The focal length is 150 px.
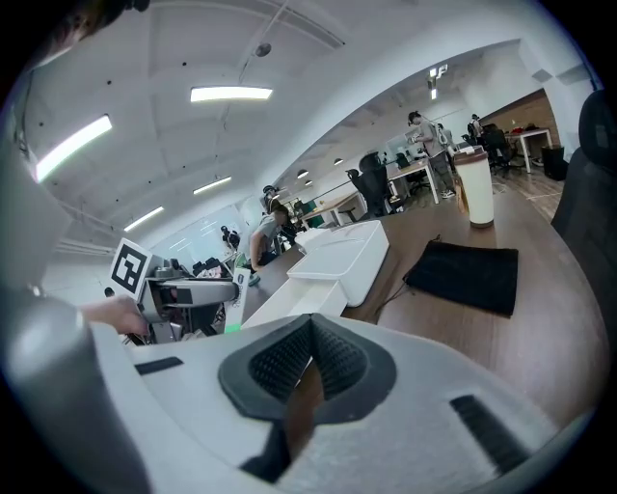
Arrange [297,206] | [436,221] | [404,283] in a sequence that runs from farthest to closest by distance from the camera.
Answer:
[297,206] → [436,221] → [404,283]

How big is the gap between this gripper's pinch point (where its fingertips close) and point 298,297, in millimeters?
294

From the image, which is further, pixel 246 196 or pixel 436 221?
pixel 246 196

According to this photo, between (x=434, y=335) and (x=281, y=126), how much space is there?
4.070m

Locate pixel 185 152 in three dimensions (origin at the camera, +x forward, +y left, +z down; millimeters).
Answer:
(2129, 2532, -1824)

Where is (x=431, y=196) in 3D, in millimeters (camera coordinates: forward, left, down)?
(2251, -2314, -890)

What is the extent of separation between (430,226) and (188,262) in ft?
15.877

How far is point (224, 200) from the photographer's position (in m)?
3.930

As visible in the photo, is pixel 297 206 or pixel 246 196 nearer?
pixel 297 206

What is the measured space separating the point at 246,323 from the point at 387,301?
0.994ft

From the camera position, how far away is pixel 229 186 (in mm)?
4015

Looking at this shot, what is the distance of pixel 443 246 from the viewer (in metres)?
0.264

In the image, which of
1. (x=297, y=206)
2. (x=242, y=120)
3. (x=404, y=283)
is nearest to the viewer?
(x=404, y=283)

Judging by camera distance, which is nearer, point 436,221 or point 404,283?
point 404,283

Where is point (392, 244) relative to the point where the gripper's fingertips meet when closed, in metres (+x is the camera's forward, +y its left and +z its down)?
(0.304, -0.259, -0.048)

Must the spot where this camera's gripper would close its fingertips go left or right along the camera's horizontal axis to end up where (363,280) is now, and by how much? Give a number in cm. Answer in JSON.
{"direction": "right", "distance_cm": 12.0}

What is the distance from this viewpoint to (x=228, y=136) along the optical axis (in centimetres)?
244.5

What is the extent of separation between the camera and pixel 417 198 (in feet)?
8.297

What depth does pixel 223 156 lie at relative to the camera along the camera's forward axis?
299.5cm

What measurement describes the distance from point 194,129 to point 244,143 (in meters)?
1.335

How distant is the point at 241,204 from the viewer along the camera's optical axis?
13.837 ft

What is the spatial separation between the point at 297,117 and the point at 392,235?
355.9 centimetres

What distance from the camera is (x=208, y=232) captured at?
3.680 meters

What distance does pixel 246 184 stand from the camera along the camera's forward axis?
14.099 ft

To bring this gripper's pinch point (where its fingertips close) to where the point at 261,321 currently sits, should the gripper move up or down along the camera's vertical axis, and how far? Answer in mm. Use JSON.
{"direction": "down", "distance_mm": 134}

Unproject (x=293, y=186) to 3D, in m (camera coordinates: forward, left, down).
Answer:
(4.367, 0.528, -1.754)

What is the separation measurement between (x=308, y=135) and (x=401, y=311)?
3.633 metres
